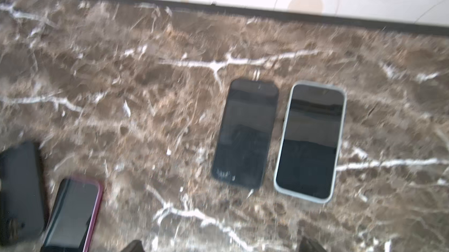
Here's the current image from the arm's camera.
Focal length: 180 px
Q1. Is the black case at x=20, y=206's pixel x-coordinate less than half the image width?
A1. Yes

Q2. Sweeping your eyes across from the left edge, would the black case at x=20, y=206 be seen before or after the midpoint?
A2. Before

